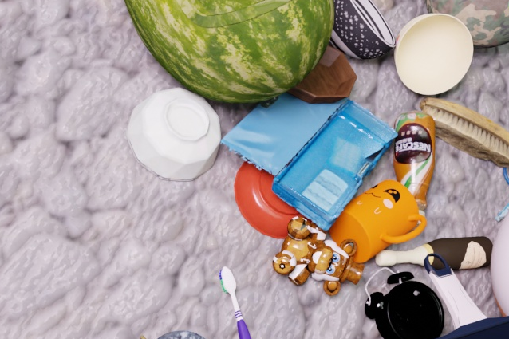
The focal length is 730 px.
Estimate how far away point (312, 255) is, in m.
0.896
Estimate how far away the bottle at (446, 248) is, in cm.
102.1
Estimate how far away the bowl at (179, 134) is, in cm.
89.1
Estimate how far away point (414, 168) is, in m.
1.008
